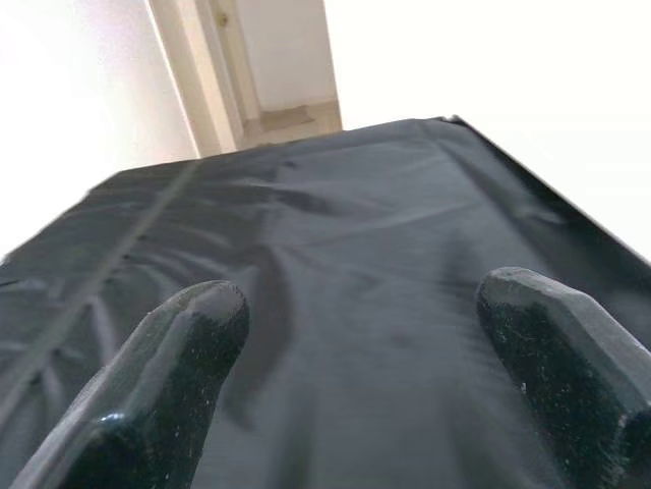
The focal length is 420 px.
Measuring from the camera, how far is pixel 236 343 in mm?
95

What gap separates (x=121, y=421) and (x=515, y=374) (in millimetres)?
76

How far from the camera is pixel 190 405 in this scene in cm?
7.1

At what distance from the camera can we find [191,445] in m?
0.072

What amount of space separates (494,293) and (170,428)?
0.071 m

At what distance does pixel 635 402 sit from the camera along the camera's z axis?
0.190 feet

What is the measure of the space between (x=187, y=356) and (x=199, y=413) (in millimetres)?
13

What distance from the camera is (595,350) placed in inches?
2.52

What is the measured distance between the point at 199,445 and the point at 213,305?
0.086 ft

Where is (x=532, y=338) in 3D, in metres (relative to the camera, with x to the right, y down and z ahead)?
(0.039, 0.018, 0.078)

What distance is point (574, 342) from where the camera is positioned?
6.7cm

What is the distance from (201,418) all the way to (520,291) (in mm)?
67

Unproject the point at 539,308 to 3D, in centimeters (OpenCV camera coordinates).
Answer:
(3.8, 1.2, 7.5)

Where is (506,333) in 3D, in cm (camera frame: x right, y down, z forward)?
(3.8, 1.9, 8.9)

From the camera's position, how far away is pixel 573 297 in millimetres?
73

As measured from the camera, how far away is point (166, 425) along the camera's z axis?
0.206 feet

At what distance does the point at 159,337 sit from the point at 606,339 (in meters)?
0.072

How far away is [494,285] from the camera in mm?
94
